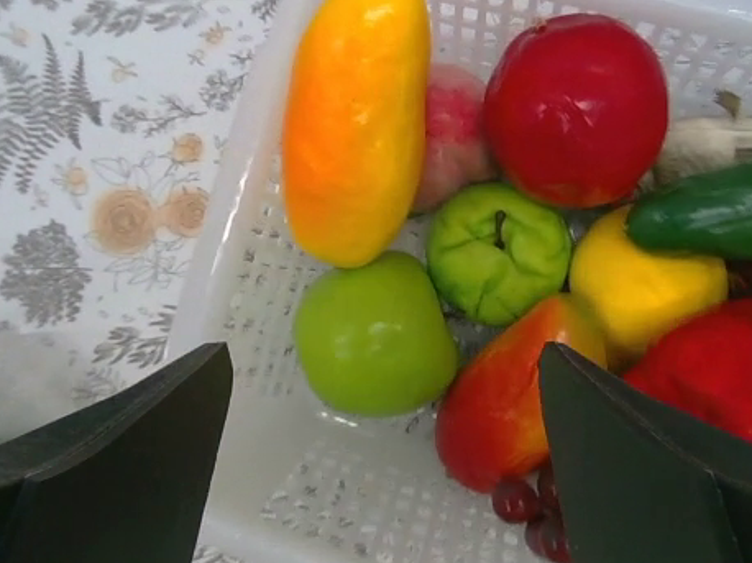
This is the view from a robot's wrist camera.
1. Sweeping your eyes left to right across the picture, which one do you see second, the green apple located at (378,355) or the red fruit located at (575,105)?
the red fruit
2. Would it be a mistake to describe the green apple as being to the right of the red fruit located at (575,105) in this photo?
yes
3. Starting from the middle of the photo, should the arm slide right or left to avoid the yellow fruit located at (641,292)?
left
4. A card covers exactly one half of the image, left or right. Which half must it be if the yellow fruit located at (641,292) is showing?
left
